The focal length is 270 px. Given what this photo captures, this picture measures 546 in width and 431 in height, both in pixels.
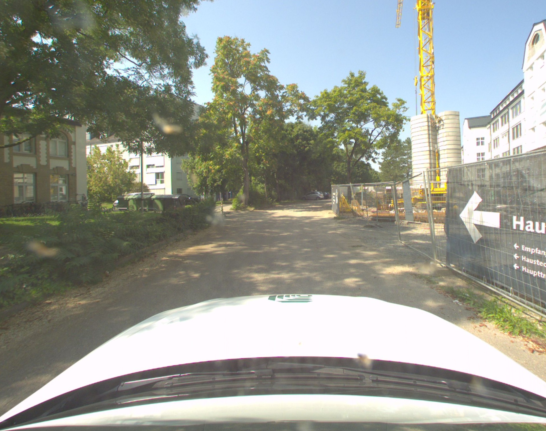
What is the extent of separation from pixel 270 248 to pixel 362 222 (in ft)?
24.4

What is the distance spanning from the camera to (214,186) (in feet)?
123

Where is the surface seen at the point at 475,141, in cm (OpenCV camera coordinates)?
(5178, -1841, 6480)

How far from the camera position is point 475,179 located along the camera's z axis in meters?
4.10

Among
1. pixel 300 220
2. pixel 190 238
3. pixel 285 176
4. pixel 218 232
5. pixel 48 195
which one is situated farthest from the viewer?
pixel 285 176

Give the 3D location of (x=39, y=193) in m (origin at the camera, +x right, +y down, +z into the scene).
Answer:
(-17.69, -1.74, 21.47)

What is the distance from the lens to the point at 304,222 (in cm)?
1450

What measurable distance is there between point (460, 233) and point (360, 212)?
1389cm

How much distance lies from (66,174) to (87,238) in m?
23.3

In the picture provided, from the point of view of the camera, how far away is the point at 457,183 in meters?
4.44

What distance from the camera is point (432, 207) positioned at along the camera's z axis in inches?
205

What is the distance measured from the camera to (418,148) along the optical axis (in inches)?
700

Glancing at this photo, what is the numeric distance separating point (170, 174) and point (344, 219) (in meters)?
42.7

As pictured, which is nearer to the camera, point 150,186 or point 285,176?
point 285,176

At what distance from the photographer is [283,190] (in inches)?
1709

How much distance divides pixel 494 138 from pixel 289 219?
68804mm

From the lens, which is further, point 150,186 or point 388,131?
point 150,186

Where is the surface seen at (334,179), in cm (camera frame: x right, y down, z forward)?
(1576, -920, 6773)

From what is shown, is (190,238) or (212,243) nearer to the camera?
(212,243)

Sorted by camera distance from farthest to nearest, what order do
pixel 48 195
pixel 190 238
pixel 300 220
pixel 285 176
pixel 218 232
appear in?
1. pixel 285 176
2. pixel 48 195
3. pixel 300 220
4. pixel 218 232
5. pixel 190 238

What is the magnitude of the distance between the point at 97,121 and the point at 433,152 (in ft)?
62.1

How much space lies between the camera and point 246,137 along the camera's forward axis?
24.4 metres

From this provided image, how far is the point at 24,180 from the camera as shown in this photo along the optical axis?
824 inches
